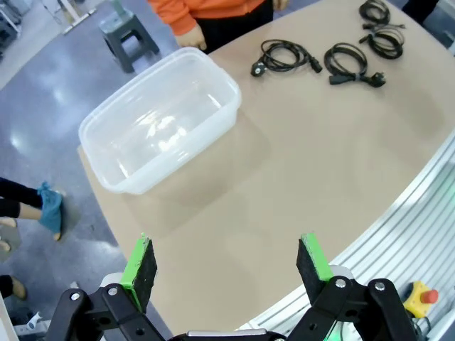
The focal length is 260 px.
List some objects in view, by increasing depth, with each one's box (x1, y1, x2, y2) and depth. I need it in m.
red emergency stop button: [420, 290, 439, 304]; 0.427 m
black power cable: [324, 43, 385, 88]; 0.583 m
clear plastic bin: [79, 48, 241, 194]; 0.610 m
black power cable: [359, 26, 405, 60]; 0.624 m
black power cable: [251, 39, 322, 77]; 0.634 m
gray plastic stool: [100, 10, 159, 72]; 1.532 m

